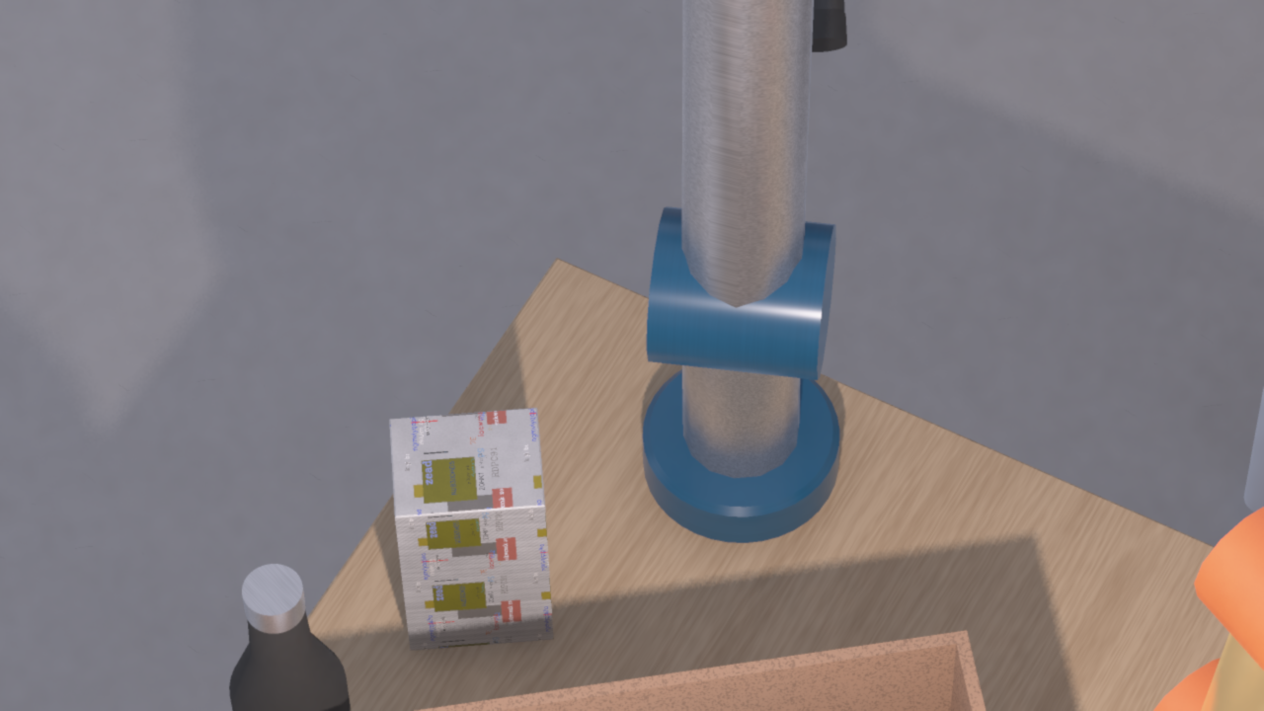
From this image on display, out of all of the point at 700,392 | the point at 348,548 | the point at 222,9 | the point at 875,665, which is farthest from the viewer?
the point at 222,9

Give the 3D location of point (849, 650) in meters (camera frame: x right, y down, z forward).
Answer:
(0.109, 0.148, 2.172)

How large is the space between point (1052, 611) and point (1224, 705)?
31.4cm

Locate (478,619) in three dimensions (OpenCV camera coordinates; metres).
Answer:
(-0.084, 0.144, 2.352)

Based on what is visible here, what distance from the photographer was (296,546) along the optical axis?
319.7 cm

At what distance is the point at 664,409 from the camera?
7.941 ft

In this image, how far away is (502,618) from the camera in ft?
7.721

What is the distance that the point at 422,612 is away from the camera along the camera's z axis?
234.2 cm

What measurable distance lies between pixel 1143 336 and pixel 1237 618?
1.286m

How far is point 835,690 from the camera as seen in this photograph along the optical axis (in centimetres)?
219.2

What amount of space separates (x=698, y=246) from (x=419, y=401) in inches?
41.31

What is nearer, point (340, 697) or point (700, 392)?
point (340, 697)

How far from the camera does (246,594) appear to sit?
212.4 centimetres

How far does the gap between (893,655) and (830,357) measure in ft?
3.688

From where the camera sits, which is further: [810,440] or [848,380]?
[848,380]

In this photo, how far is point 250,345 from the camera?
330.2 cm

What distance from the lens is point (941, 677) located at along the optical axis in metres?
2.198
